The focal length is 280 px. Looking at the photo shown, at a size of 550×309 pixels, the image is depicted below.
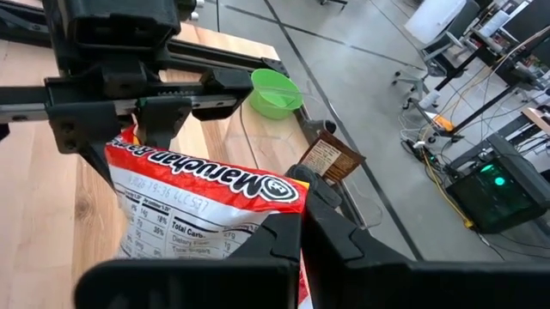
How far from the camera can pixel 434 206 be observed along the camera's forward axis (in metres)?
2.410

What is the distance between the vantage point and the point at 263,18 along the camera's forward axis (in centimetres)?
331.9

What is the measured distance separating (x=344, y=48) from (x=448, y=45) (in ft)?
4.134

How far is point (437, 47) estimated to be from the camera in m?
3.448

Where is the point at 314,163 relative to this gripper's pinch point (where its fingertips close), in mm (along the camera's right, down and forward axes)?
(53, -7, 339)

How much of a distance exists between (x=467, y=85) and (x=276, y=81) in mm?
3741

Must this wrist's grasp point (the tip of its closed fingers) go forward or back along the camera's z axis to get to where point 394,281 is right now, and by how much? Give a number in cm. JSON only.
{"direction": "back", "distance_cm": 7.1}

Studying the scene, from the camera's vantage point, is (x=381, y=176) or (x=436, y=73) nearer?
(x=381, y=176)

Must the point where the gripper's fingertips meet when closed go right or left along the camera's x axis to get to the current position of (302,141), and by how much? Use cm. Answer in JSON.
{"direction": "right", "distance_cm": 4.8}

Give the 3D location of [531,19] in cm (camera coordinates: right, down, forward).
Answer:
(228.9, -122.4, 248.7)

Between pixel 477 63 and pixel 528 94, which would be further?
pixel 477 63

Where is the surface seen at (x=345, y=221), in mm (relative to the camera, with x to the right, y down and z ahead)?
(19, 18, 77)

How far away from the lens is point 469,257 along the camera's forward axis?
7.116 ft

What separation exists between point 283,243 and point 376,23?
597.9 cm

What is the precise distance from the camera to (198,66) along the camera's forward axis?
0.563 metres

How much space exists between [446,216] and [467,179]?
434 mm

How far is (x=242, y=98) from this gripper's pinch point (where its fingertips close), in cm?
13.9

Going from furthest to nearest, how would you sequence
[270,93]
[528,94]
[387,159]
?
[528,94] → [387,159] → [270,93]

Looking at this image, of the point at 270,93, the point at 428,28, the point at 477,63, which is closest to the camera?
the point at 270,93

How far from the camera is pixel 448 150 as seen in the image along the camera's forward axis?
3.137 meters

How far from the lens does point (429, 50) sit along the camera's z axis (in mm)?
3514

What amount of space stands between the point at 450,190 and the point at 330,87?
5.068ft

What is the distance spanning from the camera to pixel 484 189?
241.1 cm

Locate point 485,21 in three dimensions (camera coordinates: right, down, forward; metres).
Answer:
(2.117, -1.359, 2.783)

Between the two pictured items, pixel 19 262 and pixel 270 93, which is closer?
pixel 19 262

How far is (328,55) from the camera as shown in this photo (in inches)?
137.21

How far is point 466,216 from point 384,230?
112.1 centimetres
